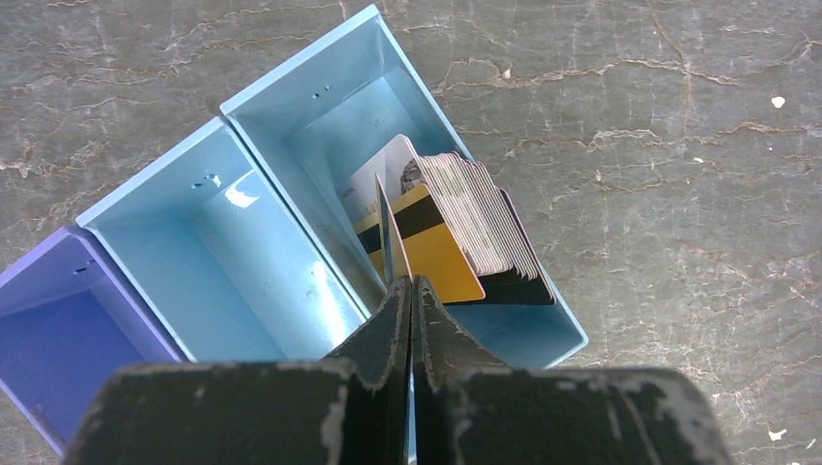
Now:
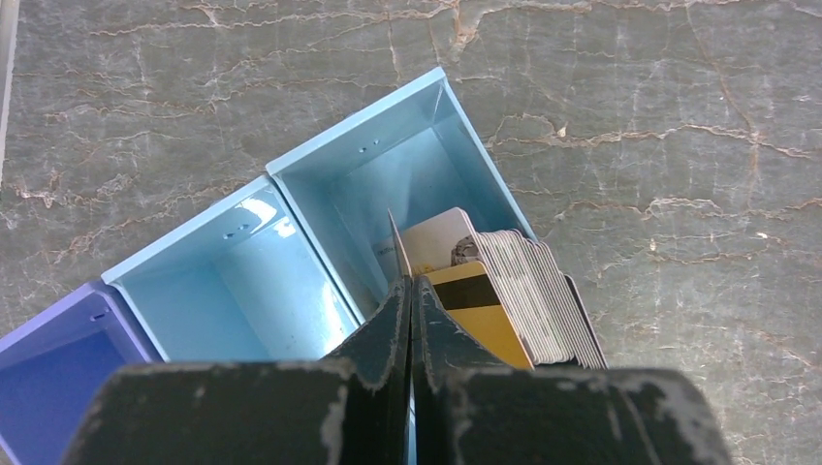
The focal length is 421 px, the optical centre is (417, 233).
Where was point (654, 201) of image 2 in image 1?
[597, 134]
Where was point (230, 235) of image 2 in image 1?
[198, 185]
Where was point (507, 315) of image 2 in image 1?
[450, 231]
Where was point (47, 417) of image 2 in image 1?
[40, 364]
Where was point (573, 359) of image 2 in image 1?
[512, 269]
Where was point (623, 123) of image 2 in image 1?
[564, 62]
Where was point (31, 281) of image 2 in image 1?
[15, 249]
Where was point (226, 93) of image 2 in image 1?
[186, 56]
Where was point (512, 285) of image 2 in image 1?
[453, 202]
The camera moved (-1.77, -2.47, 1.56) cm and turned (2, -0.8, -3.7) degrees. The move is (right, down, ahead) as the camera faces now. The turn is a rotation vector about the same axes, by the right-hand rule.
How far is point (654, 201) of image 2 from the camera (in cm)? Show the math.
Match in image 1: (597, 134)
Lens distortion: small
With the camera's turn undone = (597, 134) rotated by (-2, 0.8, 3.7) degrees = (608, 161)
Parallax in x = 608 - 654 = -46 px
Pixels from centre = 608 - 417 = 191 px
Depth = (focal length * move right - pixels from centre * move ahead) / parallax = (421 * (-1.77) - 191 * 1.56) / (-46) = (-745.17 - 297.96) / (-46) = -1043.13 / (-46) = 22.7 cm
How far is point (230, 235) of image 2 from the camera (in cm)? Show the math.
Match in image 1: (198, 185)
Lens distortion: small
With the camera's turn undone = (198, 185) rotated by (-2, 0.8, 3.7) degrees = (209, 186)
Parallax in y = 186 - 235 = -49 px
Pixels from centre = 186 - 233 = -47 px
Depth = (focal length * move down - pixels from centre * move ahead) / parallax = (421 * (-2.47) - (-47) * 1.56) / (-49) = (-1039.87 - (-73.32)) / (-49) = -966.55 / (-49) = 19.7 cm
